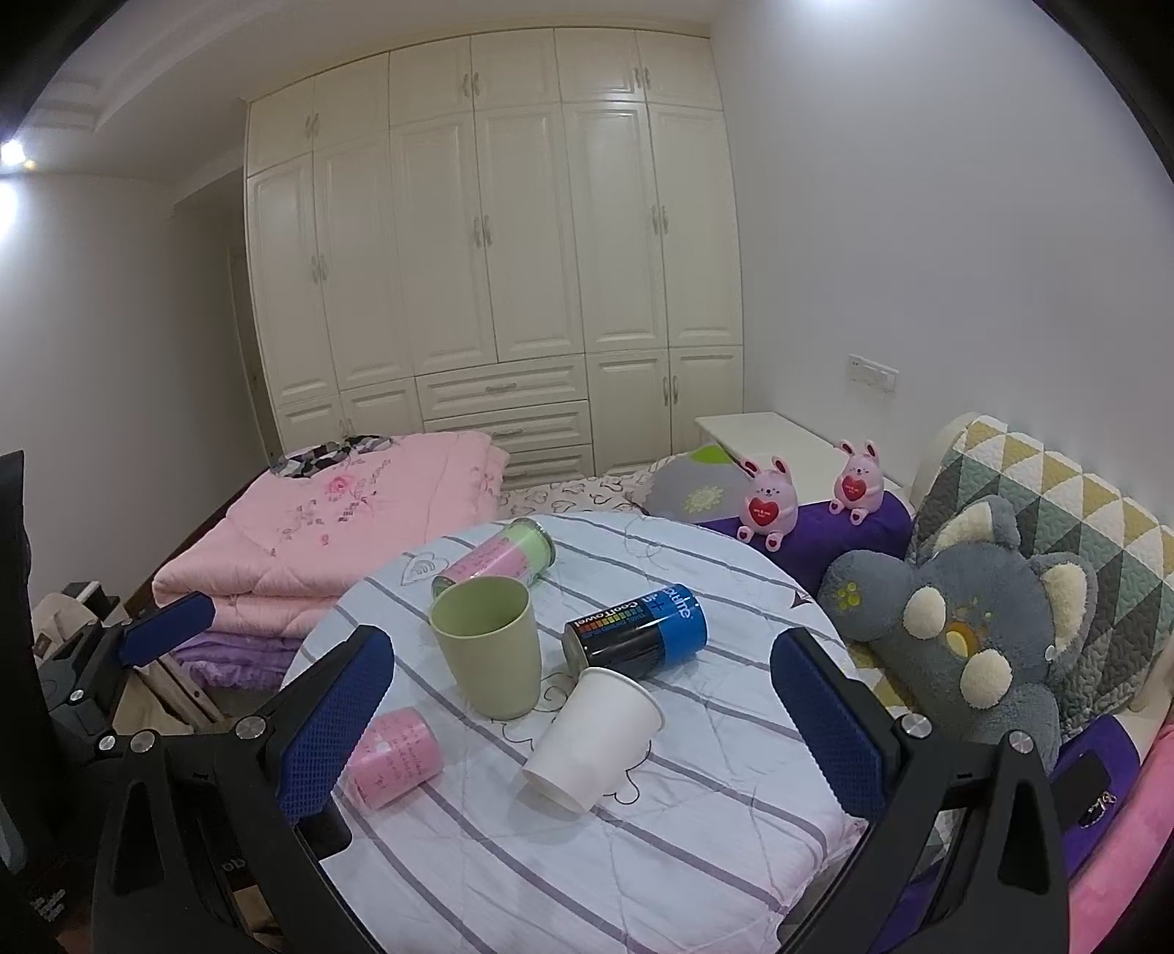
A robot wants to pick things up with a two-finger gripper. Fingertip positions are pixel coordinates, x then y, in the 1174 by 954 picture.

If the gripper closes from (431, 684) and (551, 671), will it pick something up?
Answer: No

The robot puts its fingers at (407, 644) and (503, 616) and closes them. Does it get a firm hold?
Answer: No

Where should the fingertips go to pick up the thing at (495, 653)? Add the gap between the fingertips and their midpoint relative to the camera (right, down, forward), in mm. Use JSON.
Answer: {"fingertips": [[434, 663], [547, 647]], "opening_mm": 85, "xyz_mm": [-65, 111, 313]}

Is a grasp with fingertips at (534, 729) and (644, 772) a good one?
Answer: Yes

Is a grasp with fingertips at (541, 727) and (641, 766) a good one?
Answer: Yes

